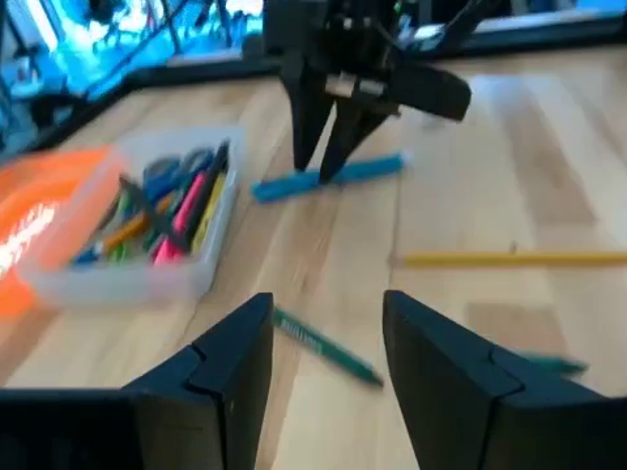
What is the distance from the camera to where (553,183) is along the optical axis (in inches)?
13.21

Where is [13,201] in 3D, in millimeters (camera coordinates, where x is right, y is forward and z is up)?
(-312, 421, 35)

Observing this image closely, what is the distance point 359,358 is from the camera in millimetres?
229

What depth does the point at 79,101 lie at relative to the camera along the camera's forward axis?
61.2cm

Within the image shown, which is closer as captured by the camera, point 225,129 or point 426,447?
point 426,447

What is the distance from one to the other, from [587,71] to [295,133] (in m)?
0.38

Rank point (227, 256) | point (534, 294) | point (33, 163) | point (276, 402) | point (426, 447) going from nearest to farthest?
point (426, 447), point (276, 402), point (534, 294), point (227, 256), point (33, 163)

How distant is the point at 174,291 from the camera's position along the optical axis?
0.27 m

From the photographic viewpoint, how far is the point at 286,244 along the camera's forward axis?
1.037 ft

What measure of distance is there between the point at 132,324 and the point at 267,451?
129 mm

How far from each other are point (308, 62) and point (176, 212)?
0.519ft

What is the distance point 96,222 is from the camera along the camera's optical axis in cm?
34.8

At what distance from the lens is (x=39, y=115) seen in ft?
2.01

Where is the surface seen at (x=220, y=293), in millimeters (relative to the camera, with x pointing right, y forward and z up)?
(-63, 283, -39)

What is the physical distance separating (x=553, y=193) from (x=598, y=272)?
0.283 ft

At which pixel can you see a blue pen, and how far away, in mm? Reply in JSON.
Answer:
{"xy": [331, 179], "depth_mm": 350}

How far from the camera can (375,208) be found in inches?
13.33

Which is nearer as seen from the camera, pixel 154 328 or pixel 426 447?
pixel 426 447
